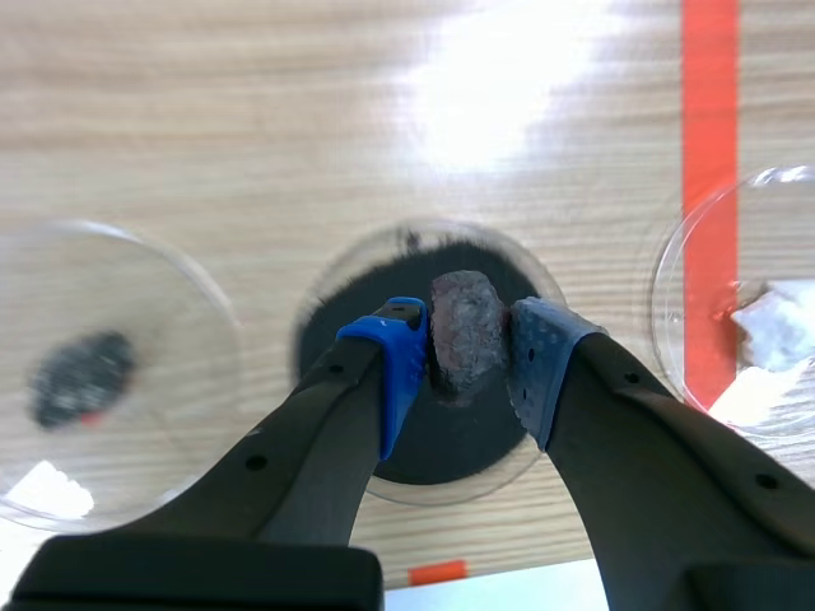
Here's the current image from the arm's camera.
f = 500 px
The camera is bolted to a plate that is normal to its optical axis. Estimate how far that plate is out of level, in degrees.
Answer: 6°
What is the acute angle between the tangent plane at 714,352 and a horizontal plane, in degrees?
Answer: 1°
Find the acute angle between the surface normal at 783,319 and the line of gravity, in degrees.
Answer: 7°
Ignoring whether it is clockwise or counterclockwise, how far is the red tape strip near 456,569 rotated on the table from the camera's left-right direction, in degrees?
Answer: 5°
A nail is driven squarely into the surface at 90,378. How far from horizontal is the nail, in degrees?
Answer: 90°
